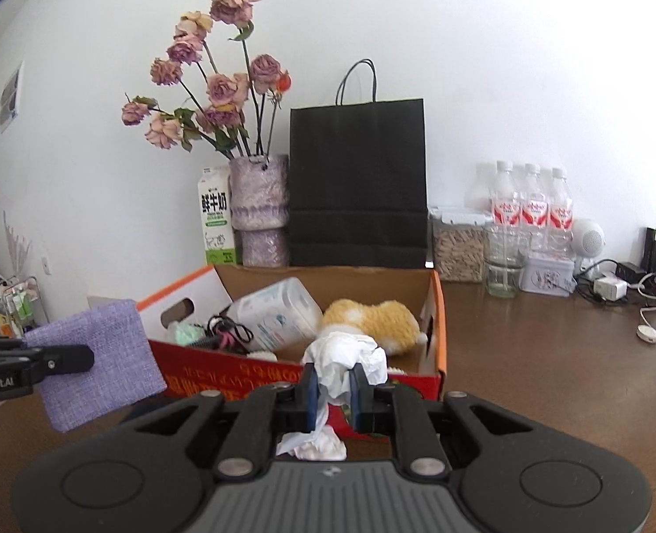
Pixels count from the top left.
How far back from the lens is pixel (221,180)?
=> Approximately 66.3 cm.
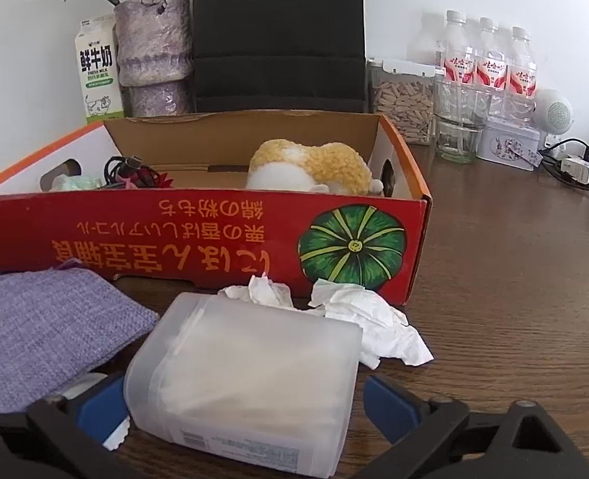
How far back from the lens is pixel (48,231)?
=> Approximately 22.4 cm.
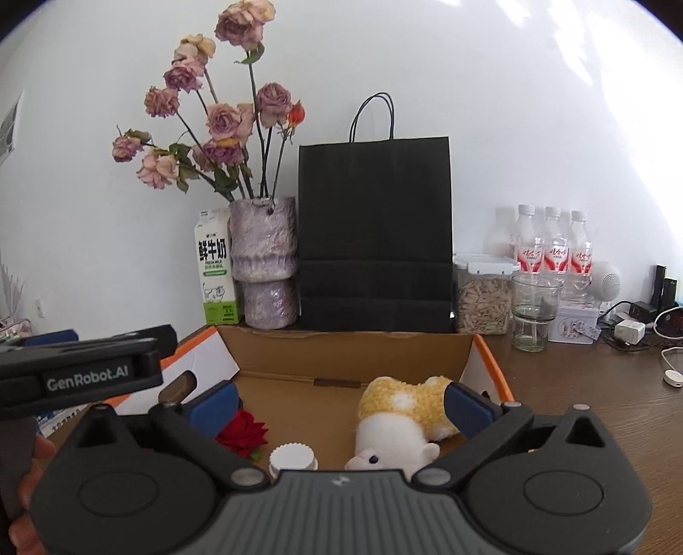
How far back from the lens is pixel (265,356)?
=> Approximately 39.6 cm.
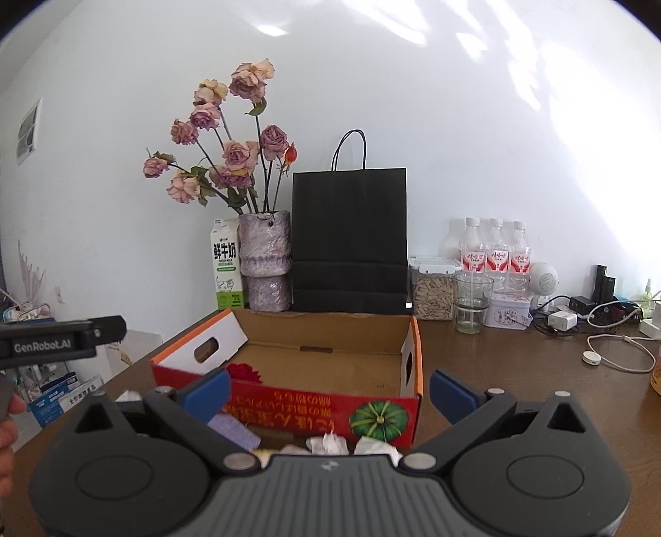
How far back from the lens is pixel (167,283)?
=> Approximately 92.1 cm.
